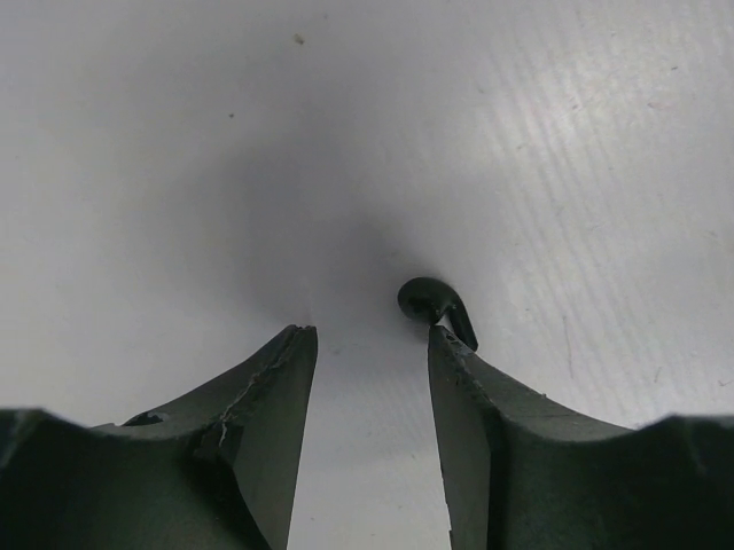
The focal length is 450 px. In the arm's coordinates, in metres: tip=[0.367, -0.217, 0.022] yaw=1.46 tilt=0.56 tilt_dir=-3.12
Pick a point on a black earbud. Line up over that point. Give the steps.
Black earbud: at (427, 298)
Where the gripper would land: (368, 330)
Offset right in the picture ≈ 0.019 m
Offset up in the picture ≈ 0.014 m
Picture right, in the arm's axes = (cos(yaw), sin(yaw)) = (cos(1.46), sin(1.46)) = (0.111, 0.994)
Picture up, in the arm's axes = (-sin(yaw), cos(yaw)) = (-0.994, 0.111)
Move = offset right × picture right + offset up × picture up = 0.019 × (0.111, 0.994) + 0.014 × (-0.994, 0.111) = (-0.012, 0.020) m
Target = tip + move = (0.367, -0.217) + (-0.012, 0.020) = (0.355, -0.197) m
Length of the move = √((-0.012)² + 0.020²) = 0.023 m
Lined up already (within 0.02 m)? 0.023 ≥ 0.02, so no
